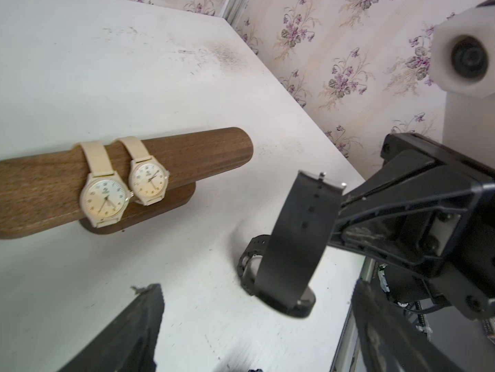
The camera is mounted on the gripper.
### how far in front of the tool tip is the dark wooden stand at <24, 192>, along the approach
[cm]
Roughly 6.6 cm.

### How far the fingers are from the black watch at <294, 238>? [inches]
Roughly 1.0 in.

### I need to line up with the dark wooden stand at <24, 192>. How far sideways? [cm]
Left 15.7 cm.

